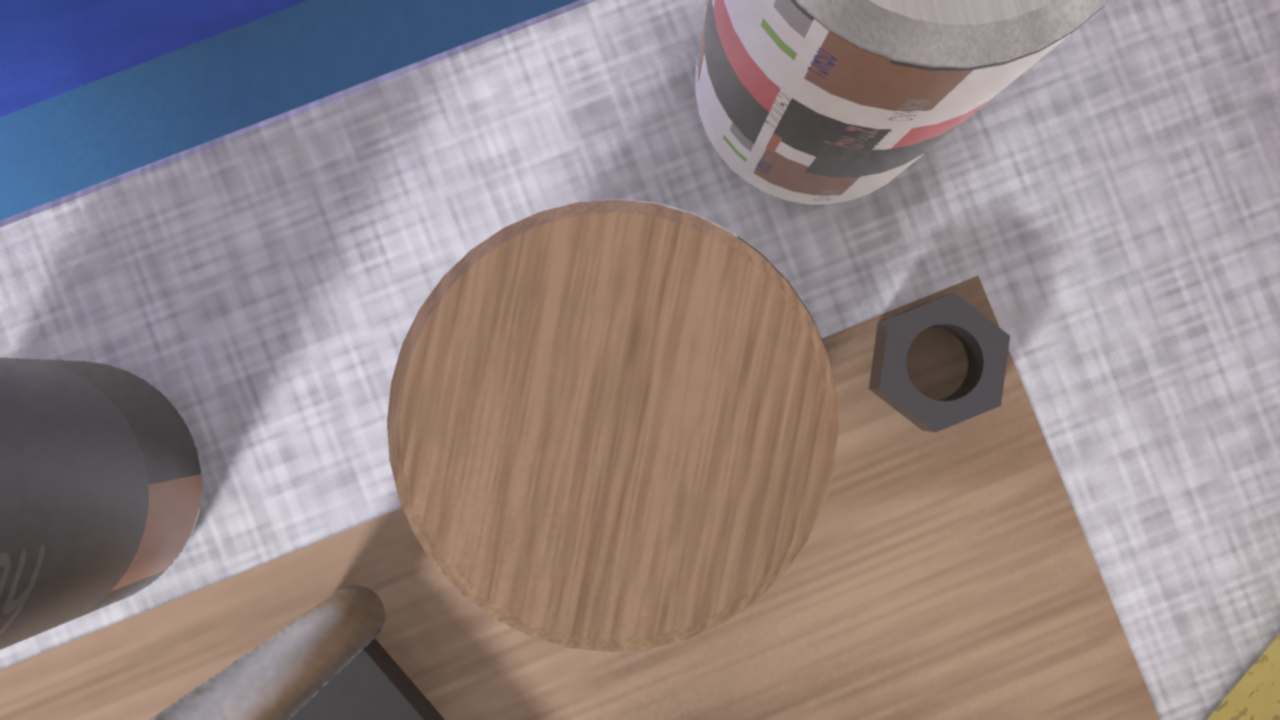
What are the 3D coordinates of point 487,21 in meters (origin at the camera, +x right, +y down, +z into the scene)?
(-0.119, -0.265, 1.048)

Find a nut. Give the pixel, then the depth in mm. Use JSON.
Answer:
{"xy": [978, 350], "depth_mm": 282}

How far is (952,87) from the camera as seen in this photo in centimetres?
17.6

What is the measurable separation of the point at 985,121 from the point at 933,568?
0.099 m

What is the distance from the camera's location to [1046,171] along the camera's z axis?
295mm

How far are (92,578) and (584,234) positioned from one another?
124 millimetres

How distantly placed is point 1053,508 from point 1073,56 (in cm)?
10.0

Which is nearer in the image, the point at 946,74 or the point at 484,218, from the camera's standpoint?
the point at 946,74

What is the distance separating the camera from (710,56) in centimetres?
24.1

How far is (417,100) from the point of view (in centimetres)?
29.5

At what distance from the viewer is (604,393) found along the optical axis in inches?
6.91

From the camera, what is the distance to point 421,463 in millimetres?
175

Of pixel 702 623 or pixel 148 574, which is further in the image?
pixel 148 574

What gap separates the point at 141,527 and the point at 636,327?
5.06 inches

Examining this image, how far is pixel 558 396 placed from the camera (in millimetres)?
176

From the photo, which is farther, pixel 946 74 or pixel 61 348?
pixel 61 348

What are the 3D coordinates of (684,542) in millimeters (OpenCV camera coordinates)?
(6, 24, 175)

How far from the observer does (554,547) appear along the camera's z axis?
175 millimetres
